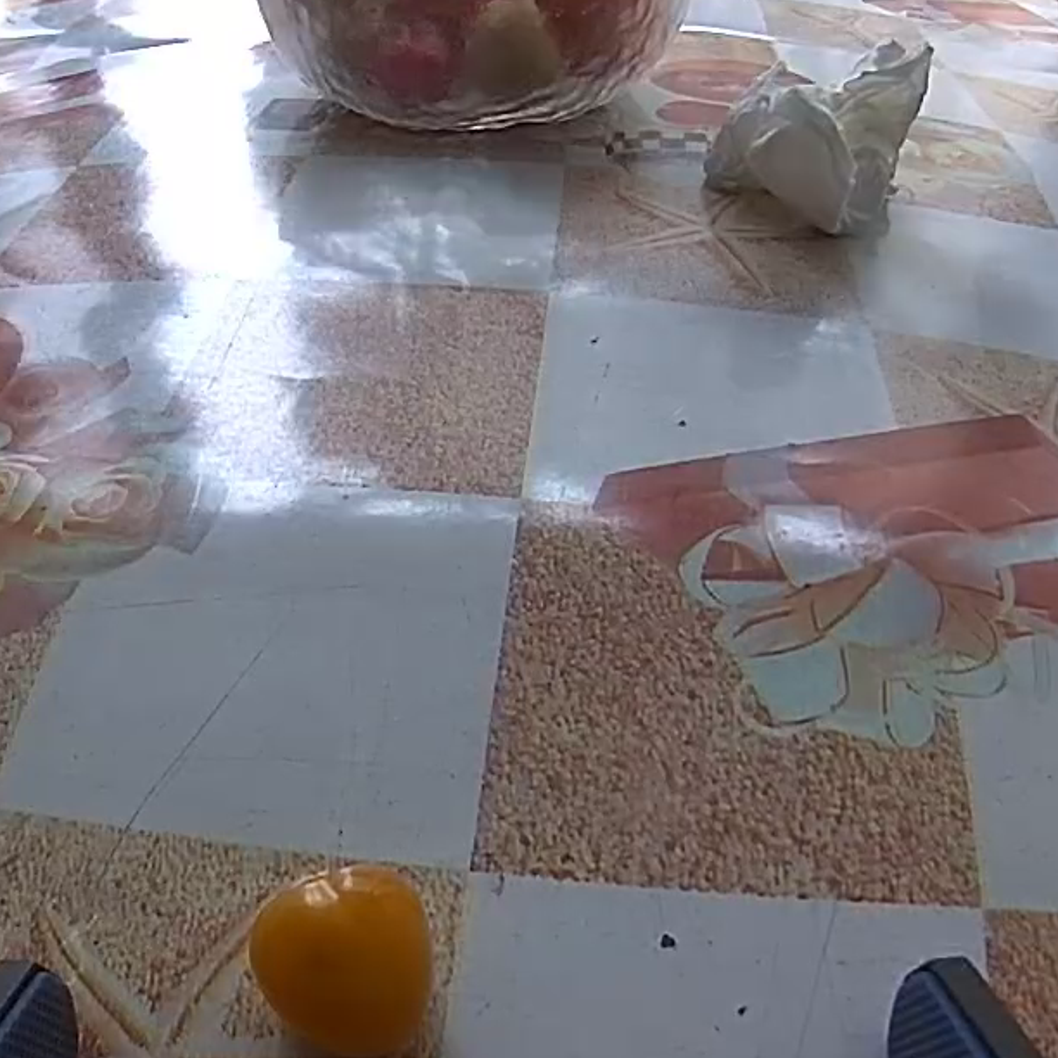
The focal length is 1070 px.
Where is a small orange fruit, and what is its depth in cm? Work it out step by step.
Position in the image: (346, 960)
Edges: (249, 961), (433, 961)
Size in pixels = 433 - 249 = 184 px
Real size ≈ 1.9 cm
Depth = focal length × real size / size in pixels = 1070 × 1.9 / 184 = 11.0 cm
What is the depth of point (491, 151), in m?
0.24
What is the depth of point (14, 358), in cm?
19.4
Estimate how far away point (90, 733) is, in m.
0.14
